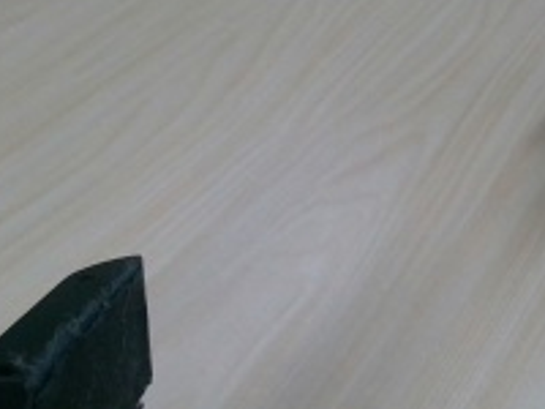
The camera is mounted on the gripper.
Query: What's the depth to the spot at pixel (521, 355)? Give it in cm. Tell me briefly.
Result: Estimated at 26.3 centimetres.
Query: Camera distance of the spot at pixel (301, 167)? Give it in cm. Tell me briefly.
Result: Roughly 33.0 centimetres.
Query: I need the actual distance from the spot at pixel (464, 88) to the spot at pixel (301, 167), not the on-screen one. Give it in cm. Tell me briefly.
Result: approx 12.6 centimetres
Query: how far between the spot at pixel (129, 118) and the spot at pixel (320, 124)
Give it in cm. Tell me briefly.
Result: 10.9 centimetres
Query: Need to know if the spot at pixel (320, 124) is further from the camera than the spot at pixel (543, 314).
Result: yes
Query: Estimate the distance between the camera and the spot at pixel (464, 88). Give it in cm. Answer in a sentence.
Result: It's 37.3 centimetres away.
